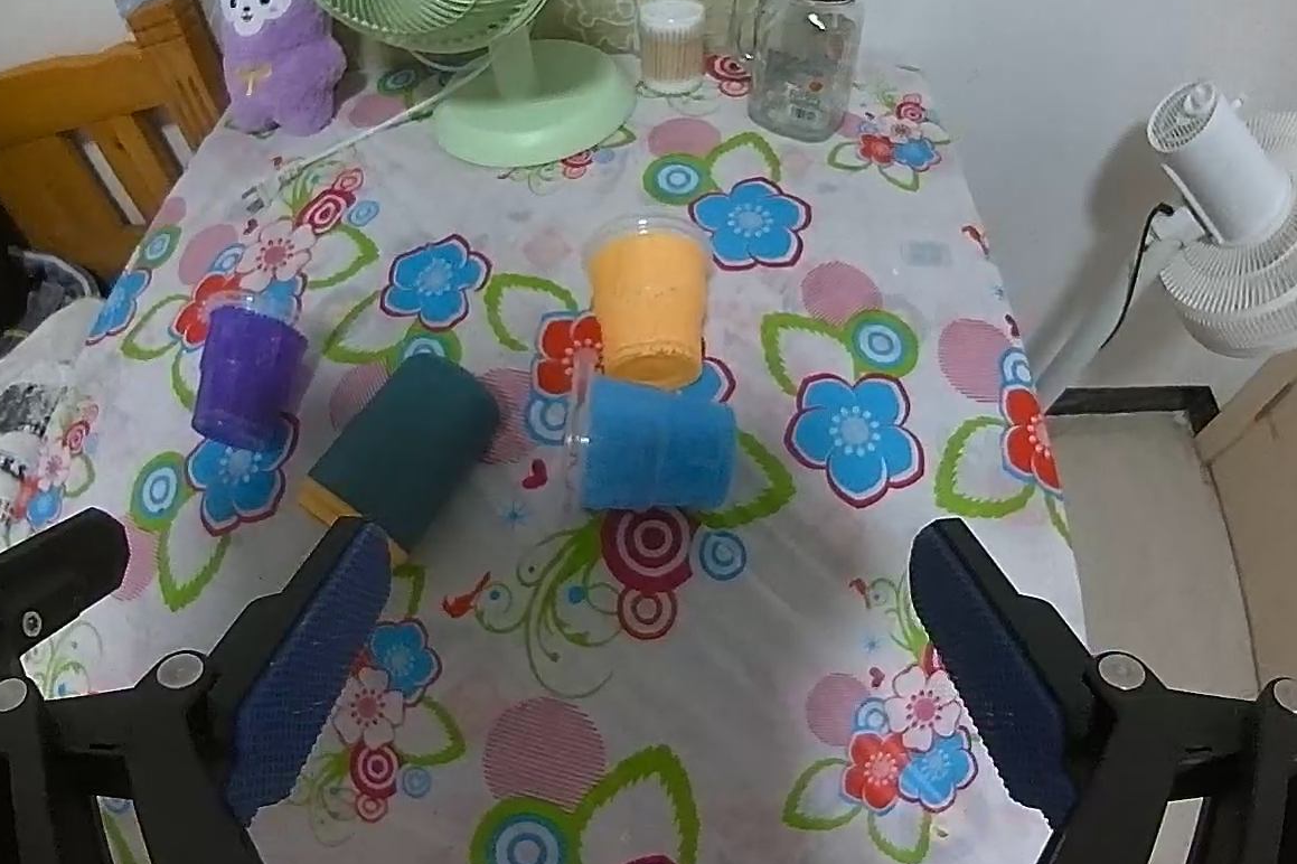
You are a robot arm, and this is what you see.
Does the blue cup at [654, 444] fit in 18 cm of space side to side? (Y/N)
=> Y.
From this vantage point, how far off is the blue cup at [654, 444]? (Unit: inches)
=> Around 12.5 in.
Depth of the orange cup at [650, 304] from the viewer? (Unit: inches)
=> 14.5 in, roughly.
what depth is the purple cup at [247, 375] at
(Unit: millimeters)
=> It's roughly 354 mm from the lens.
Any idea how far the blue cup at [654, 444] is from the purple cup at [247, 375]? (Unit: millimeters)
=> ~241 mm
